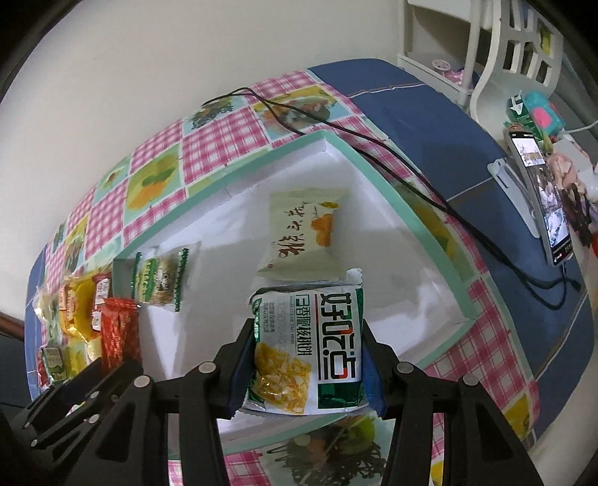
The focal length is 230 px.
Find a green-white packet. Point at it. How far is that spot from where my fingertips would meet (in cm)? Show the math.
Where the fingertips would meet: pixel (305, 326), depth ≈ 12.9 cm
Green-white packet: pixel (308, 326), depth ≈ 9.9 cm
Ahead = object depth − fingertip depth = 9.9 − 12.9 = -3.0 cm
Right of the fingertips ≈ 0.1 cm
Down from the fingertips ≈ -0.9 cm
Straight-line distance = √(ahead² + right² + down²) = √((-3.0)² + 0.1² + (-0.9)²) = 3.1 cm
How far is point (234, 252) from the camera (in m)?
0.21
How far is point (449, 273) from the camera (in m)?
0.15
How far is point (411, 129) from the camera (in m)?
0.24
